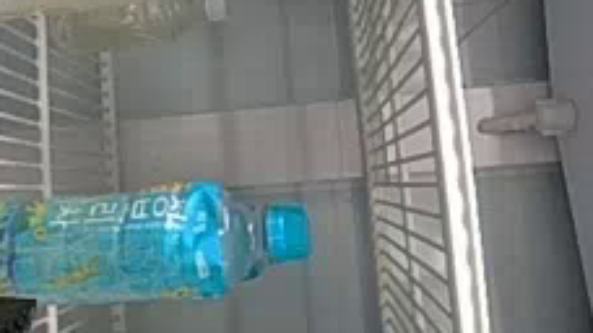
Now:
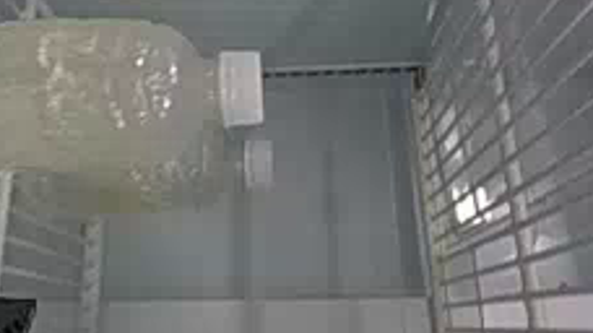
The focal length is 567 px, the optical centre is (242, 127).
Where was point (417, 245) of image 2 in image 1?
[350, 60]
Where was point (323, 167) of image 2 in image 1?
[278, 9]
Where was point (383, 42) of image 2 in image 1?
out of view
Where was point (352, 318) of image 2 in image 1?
[301, 118]
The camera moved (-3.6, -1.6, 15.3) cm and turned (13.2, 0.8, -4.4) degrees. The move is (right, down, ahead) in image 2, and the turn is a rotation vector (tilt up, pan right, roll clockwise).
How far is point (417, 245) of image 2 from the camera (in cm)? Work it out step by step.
Match in image 1: (350, 60)
Lens distortion: small
With the camera's turn undone = (350, 60) rotated by (-13.2, -0.8, 4.4) degrees = (342, 199)
Shift in x = 342 - 417 = -75 px
Pixels from centre = 342 - 242 = 100 px
Depth = (focal length · move right - pixels from centre · move ahead) / shift = (567 · (-3.6) - 100 · 15.3) / (-75) = (-2041.2 - 1530) / (-75) = -3571.2 / (-75) = 47.6 cm
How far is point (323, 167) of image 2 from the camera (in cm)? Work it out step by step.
Match in image 1: (278, 9)
Lens distortion: small
With the camera's turn undone = (278, 9) rotated by (-13.2, -0.8, 4.4) degrees = (273, 144)
Shift in x = 273 - 323 = -50 px
Pixels from centre = 273 - 242 = 31 px
Depth = (focal length · move right - pixels from centre · move ahead) / shift = (567 · (-3.6) - 31 · 15.3) / (-50) = (-2041.2 - 474.3) / (-50) = -2515.5 / (-50) = 50.3 cm
